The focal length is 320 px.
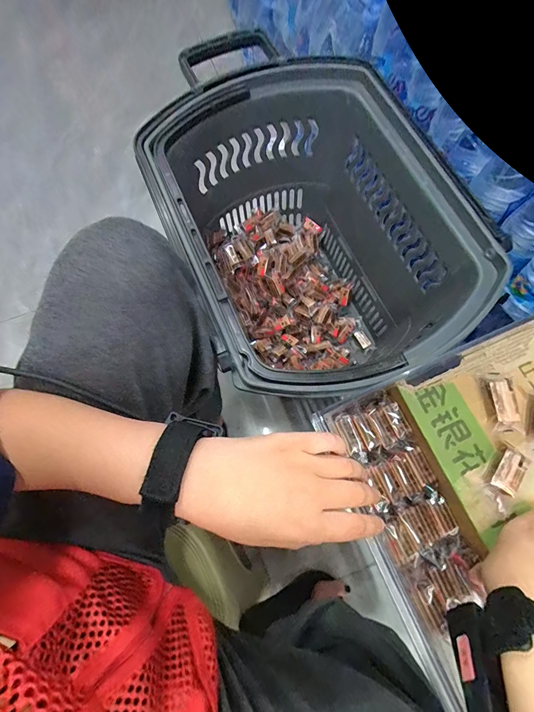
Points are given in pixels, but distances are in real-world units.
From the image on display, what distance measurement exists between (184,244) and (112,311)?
0.193m

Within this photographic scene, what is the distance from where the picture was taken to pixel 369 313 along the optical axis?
2.271ft

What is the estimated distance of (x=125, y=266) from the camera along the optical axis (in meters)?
0.238

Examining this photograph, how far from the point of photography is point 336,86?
492mm

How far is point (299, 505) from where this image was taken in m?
0.198

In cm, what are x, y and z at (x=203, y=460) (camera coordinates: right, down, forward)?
(-3.9, 6.4, 19.5)

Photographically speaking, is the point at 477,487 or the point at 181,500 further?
the point at 477,487

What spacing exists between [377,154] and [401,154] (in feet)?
0.169

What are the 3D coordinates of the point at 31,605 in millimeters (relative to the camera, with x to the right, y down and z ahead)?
(-164, 173, 221)

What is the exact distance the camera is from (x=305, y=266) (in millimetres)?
684

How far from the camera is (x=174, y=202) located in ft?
1.398

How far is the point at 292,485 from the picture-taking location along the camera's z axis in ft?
0.662

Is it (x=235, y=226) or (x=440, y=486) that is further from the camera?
(x=235, y=226)

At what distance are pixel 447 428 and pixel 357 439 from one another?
8.8 centimetres

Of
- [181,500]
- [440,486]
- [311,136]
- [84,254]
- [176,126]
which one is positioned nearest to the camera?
[181,500]

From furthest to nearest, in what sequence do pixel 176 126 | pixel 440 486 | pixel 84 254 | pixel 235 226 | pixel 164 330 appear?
pixel 235 226 > pixel 176 126 > pixel 440 486 > pixel 164 330 > pixel 84 254

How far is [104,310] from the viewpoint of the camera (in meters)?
0.240

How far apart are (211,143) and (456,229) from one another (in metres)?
0.395

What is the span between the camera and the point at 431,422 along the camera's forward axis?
31.7cm

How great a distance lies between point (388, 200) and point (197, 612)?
59.7 centimetres

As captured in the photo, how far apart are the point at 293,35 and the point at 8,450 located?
37.60 inches

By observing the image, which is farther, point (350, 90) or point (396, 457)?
point (350, 90)

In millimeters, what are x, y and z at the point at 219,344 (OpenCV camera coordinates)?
(-54, -13, 361)
